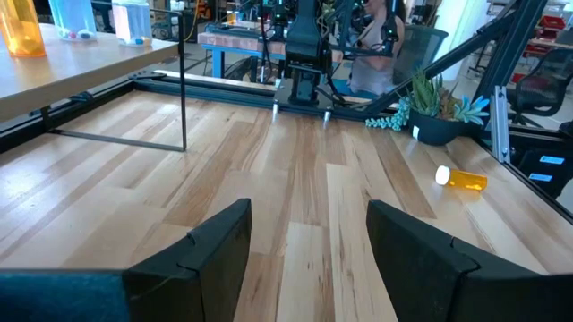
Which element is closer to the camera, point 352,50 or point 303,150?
point 303,150

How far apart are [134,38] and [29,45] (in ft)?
0.305

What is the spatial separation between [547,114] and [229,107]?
3599mm

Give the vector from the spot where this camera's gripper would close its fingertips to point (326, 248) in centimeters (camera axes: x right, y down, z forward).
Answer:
(2.7, 6.4, 17.6)

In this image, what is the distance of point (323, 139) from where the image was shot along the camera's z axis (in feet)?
1.695

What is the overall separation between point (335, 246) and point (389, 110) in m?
0.412

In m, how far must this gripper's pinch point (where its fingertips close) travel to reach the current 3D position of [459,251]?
0.052

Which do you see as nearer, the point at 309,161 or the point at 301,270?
the point at 301,270

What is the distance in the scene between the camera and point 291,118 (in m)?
0.588

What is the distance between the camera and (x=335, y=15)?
494 millimetres

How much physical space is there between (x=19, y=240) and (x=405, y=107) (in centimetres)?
58.8

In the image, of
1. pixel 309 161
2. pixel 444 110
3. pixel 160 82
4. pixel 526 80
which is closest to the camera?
pixel 309 161

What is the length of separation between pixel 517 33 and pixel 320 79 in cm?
35.4

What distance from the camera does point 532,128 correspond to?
2.122ft

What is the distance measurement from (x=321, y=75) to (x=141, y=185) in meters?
0.408

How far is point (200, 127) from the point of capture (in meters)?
0.497

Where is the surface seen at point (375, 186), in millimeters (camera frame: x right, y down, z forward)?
(119, 32, 396)

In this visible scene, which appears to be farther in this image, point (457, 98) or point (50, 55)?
point (457, 98)

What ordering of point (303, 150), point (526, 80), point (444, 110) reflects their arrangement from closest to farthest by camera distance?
point (303, 150) < point (444, 110) < point (526, 80)

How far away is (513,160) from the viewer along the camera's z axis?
0.617m

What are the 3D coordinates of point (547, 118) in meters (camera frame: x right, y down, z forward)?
(2.663, -0.462, 2.946)

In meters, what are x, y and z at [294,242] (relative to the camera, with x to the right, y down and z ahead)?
(0.006, 0.078, 0.286)

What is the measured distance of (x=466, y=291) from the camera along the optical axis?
0.058 meters

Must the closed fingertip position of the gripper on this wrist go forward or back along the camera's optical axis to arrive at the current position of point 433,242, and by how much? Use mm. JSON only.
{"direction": "back", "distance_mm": 38}

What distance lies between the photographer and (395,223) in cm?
8.5

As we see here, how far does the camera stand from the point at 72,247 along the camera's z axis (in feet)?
0.818

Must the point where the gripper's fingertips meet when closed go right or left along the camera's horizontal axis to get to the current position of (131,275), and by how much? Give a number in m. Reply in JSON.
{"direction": "left", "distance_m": 0.029}
